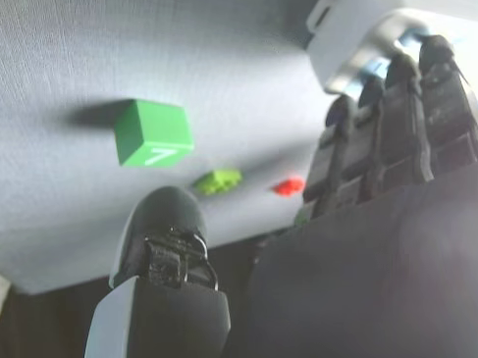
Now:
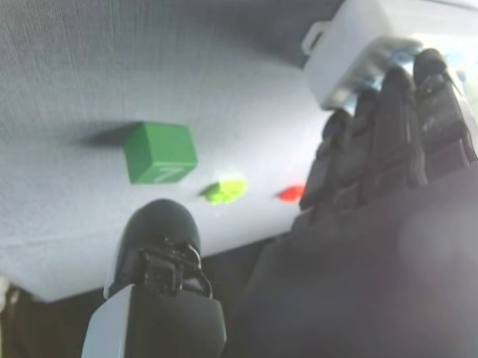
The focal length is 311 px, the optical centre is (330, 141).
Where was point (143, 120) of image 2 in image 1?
[135, 97]
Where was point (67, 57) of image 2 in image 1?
[53, 18]
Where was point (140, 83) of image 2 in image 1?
[134, 54]
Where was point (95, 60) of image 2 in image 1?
[84, 23]
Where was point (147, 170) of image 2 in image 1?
[138, 150]
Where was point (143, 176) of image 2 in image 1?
[134, 156]
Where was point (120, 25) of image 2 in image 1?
out of view
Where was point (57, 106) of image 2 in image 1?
[41, 75]
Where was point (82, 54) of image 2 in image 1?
[70, 15]
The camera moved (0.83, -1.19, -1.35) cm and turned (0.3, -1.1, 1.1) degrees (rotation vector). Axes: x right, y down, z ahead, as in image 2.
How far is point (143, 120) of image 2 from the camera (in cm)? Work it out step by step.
Same point in image 1: (135, 97)
Lens distortion: too large to triangulate
Estimated depth ≈ 24.4 cm
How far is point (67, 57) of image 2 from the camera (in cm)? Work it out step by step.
Same point in image 1: (53, 18)
Lens distortion: too large to triangulate
Estimated depth ≈ 16.6 cm
